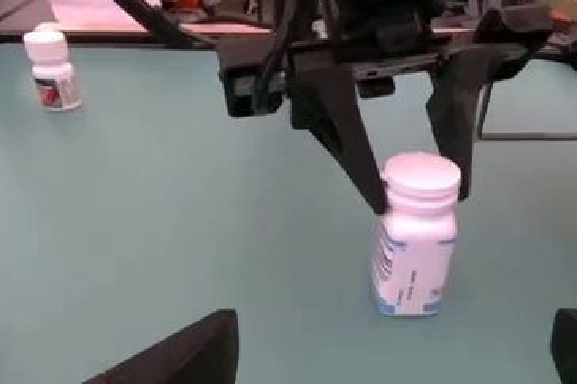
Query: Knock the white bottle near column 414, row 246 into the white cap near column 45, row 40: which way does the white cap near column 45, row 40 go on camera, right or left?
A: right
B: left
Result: B
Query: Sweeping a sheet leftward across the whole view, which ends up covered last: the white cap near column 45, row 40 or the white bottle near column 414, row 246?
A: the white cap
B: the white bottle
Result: A
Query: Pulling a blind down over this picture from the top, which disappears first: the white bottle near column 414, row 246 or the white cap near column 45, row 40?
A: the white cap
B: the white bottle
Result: A
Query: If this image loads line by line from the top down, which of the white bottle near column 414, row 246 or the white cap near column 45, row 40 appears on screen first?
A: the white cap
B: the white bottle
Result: A
